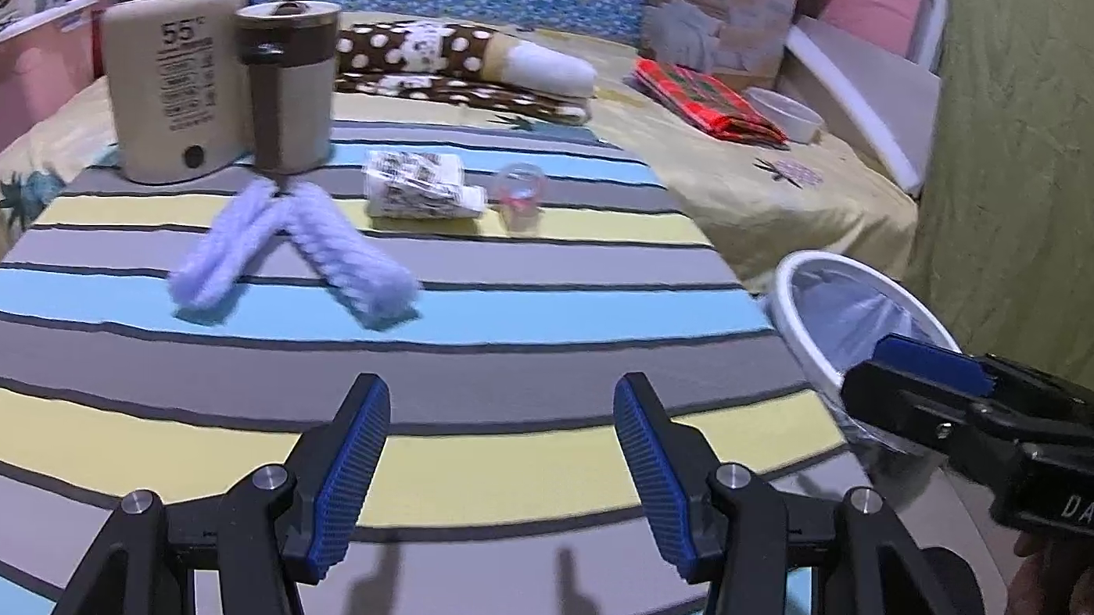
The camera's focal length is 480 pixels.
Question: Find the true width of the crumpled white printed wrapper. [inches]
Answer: 2.7 inches.

